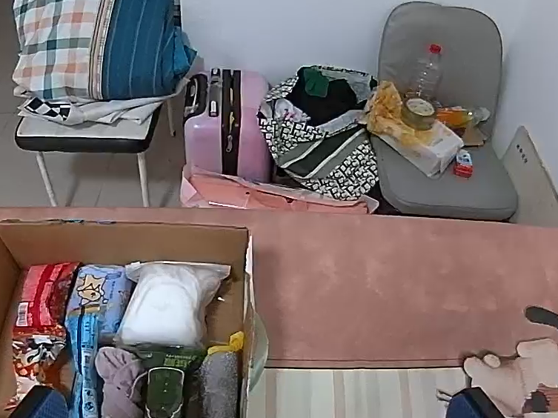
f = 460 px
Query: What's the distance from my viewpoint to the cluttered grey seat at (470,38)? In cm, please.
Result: 108.1 cm.
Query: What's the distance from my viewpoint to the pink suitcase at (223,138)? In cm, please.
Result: 114.7 cm.
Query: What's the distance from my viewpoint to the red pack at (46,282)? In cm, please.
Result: 53.3 cm.
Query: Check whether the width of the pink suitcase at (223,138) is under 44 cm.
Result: Yes.
